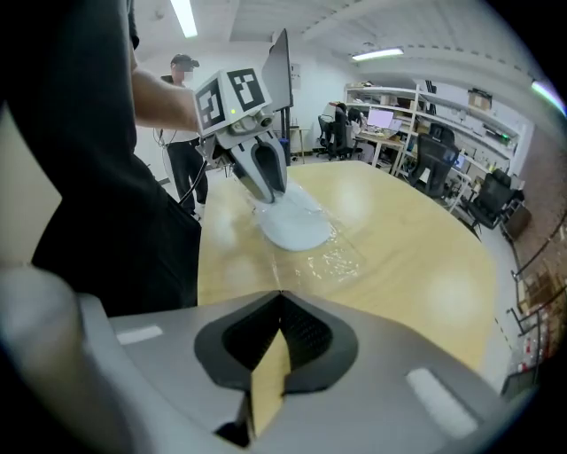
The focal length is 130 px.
deeper object, the crinkled bag at pixel 337,258 vs the surface at 260,174	The surface at 260,174
the surface at 387,236 depth estimate	18.9 cm
nearer of the surface at 400,170 and the surface at 375,272	The surface at 375,272
